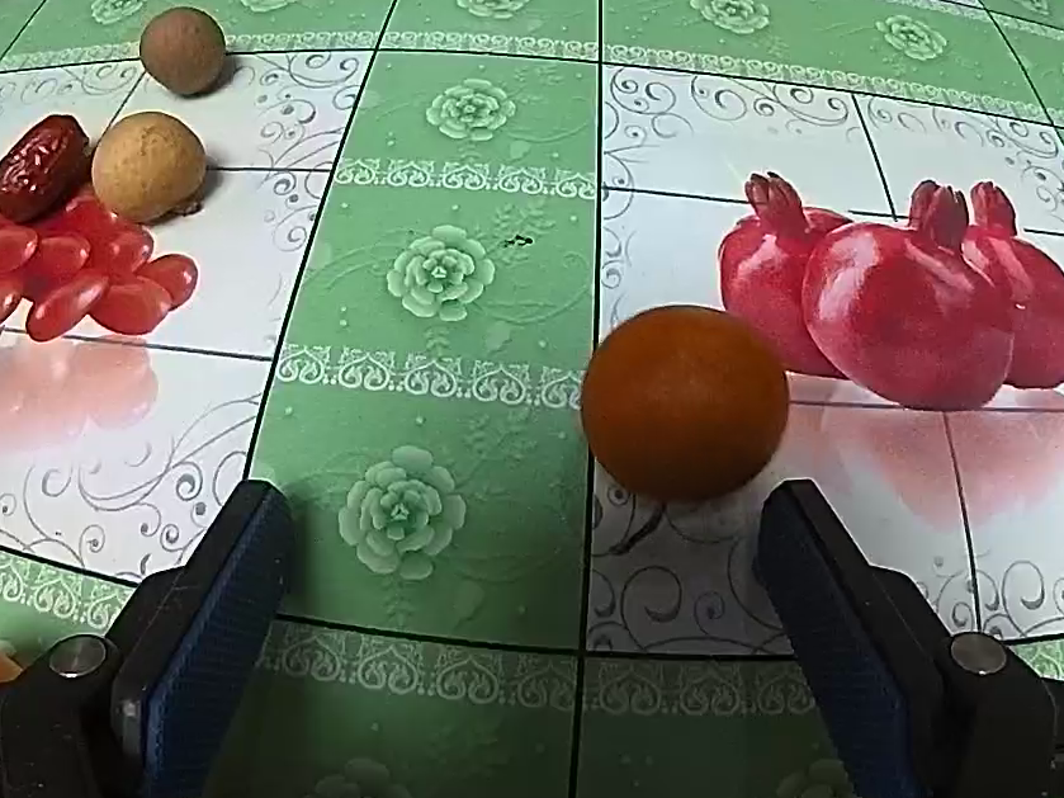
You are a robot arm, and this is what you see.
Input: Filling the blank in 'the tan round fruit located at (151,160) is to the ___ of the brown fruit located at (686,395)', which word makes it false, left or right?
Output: Right.
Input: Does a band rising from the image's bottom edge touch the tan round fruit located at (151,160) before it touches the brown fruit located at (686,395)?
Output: No.
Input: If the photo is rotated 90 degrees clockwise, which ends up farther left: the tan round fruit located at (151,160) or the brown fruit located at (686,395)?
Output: The brown fruit.
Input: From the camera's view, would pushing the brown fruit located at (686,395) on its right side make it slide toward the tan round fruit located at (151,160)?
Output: Yes.
